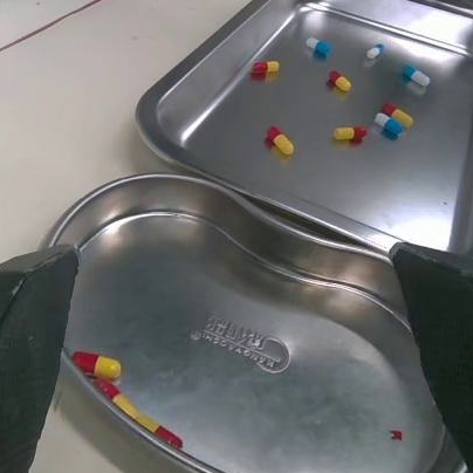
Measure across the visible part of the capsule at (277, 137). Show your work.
Actual size ≈ 2.1 cm
Endpoints: (268, 129), (292, 152)
Size in the image = √((292 − 268)² + (152 − 129)²) = 33 px
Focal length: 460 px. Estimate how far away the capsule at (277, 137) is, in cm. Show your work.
Depth = focal length × actual size ÷ size in the image = 460 × 2.1 ÷ 33 = 29.3 cm
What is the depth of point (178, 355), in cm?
18.0
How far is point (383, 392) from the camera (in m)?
0.18
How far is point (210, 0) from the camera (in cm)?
40.0
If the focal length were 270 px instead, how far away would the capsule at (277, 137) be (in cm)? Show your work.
Depth = focal length × actual size ÷ size in the image = 270 × 2.1 ÷ 33 = 17.2 cm
